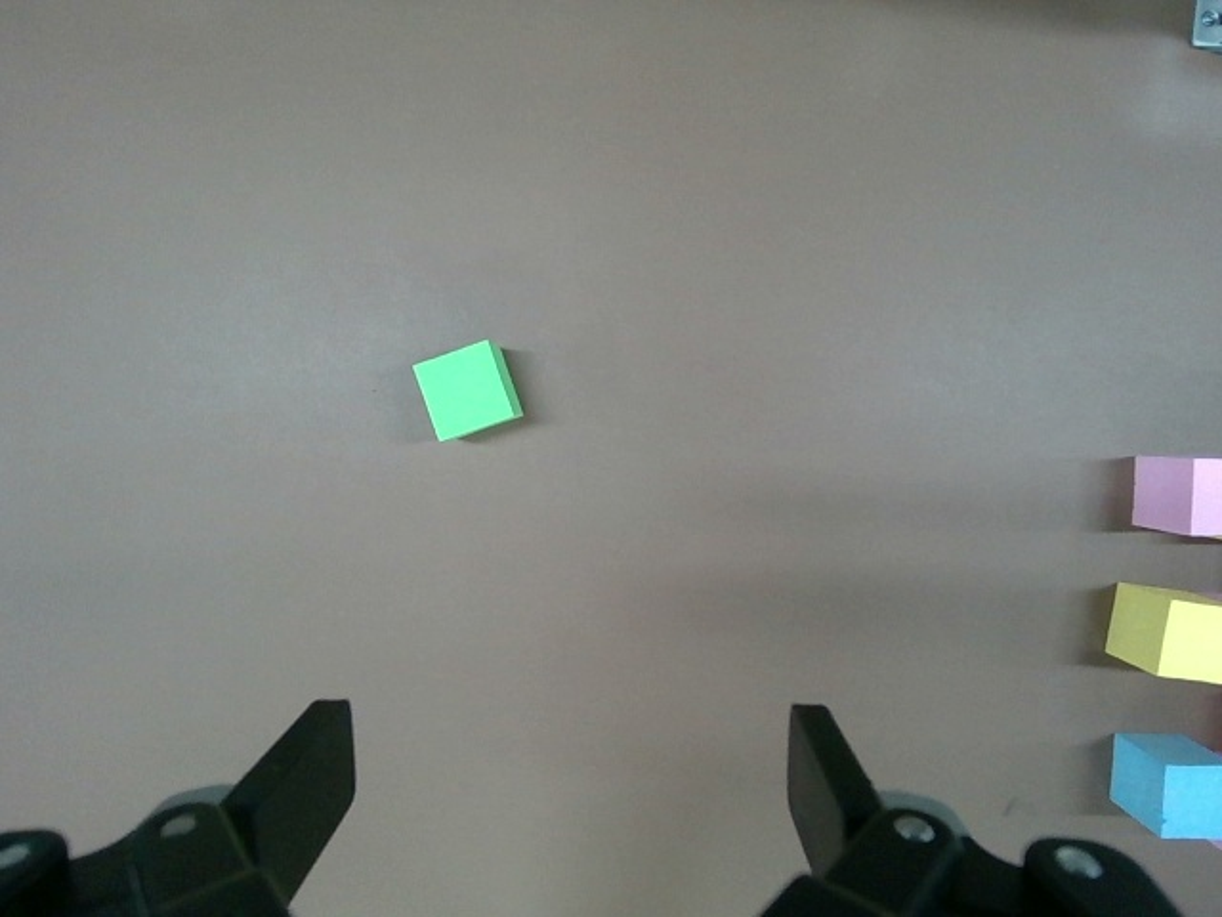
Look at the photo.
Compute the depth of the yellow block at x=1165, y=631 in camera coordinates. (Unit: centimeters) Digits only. 56.8
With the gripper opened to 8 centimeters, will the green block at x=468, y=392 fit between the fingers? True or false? true
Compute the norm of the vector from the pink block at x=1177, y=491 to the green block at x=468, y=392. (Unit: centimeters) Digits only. 55.5
